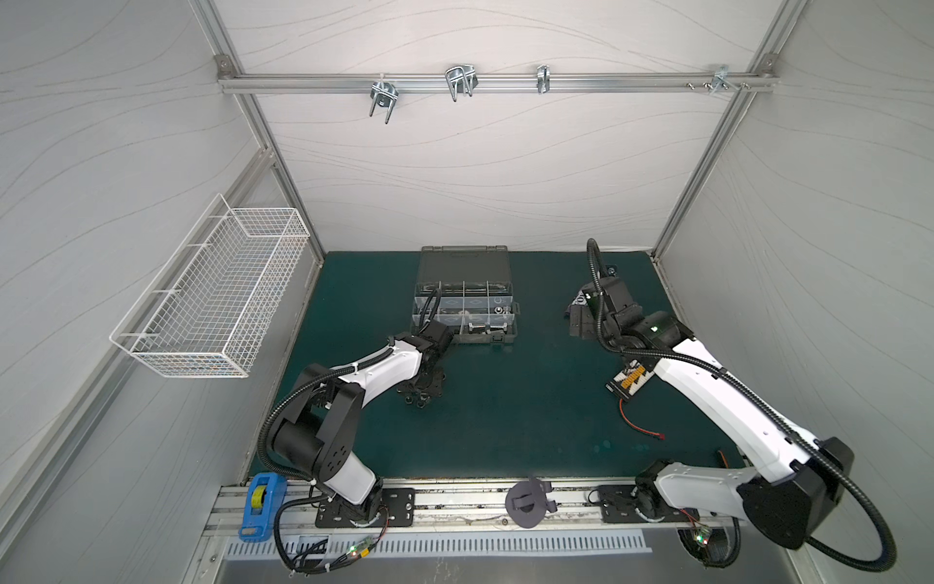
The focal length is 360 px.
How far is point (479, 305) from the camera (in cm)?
106.9
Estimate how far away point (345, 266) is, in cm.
121.7
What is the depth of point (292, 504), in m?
0.646
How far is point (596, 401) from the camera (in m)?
0.911
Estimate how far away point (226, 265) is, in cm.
76.4
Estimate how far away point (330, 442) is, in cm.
44.6
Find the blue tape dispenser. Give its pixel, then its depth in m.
(265, 495), 0.728 m
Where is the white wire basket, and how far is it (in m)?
(209, 314), 0.695 m
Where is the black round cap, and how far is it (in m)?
(527, 502), 0.740 m
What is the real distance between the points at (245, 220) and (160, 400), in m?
0.389
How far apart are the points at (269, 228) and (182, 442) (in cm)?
45.9
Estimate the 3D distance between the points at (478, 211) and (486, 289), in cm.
25.7
